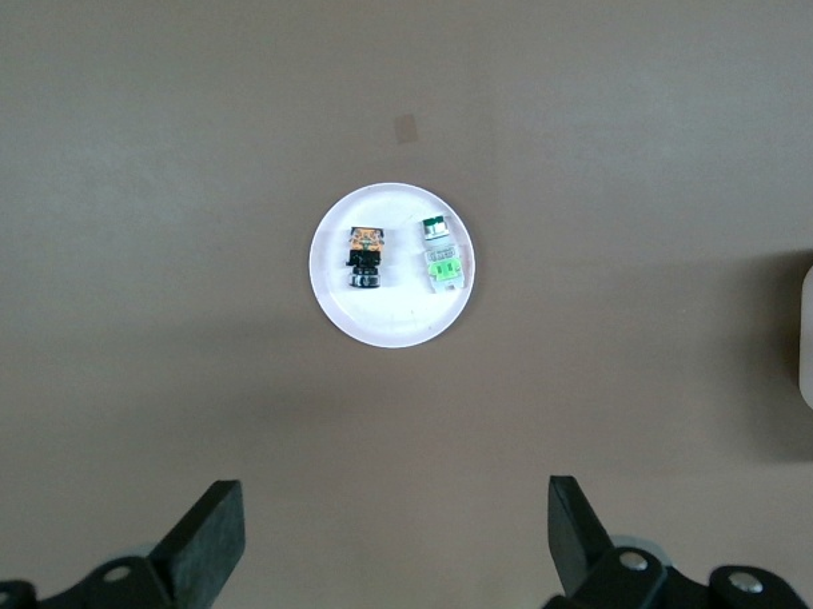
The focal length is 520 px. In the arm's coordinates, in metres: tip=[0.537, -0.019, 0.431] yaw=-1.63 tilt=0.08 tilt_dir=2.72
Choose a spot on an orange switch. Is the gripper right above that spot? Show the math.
Orange switch: pixel (365, 257)
Spot straight below the gripper: (433, 288)
Offset right in the image ≈ -0.073 m
Offset up in the image ≈ 0.037 m
Image right, in the arm's axes = (cos(yaw), sin(yaw)) = (cos(-1.63), sin(-1.63)) = (-0.059, -0.998)
Image up, in the arm's axes = (-sin(yaw), cos(yaw)) = (0.998, -0.059)
Move = offset right × image right + offset up × image up = -0.073 × (-0.059, -0.998) + 0.037 × (0.998, -0.059) = (0.041, 0.071) m
Goal = tip + move = (0.537, -0.019) + (0.041, 0.071) = (0.578, 0.052) m
Distance to move = √(0.041² + 0.071²) = 0.082 m
Lined up (within 0.02 m)? 0.082 ≥ 0.02, so no
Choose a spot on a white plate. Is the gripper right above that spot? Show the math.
White plate: pixel (395, 331)
Spot straight below the gripper: (433, 288)
Offset right in the image ≈ -0.045 m
Offset up in the image ≈ -0.053 m
Image right, in the arm's axes = (cos(yaw), sin(yaw)) = (cos(-1.63), sin(-1.63)) = (-0.059, -0.998)
Image up, in the arm's axes = (-sin(yaw), cos(yaw)) = (0.998, -0.059)
Move = offset right × image right + offset up × image up = -0.045 × (-0.059, -0.998) + (-0.053) × (0.998, -0.059) = (-0.050, 0.048) m
Goal = tip + move = (0.537, -0.019) + (-0.050, 0.048) = (0.487, 0.029) m
Distance to move = √((-0.050)² + 0.048²) = 0.069 m
Lined up (within 0.02 m)? 0.069 ≥ 0.02, so no
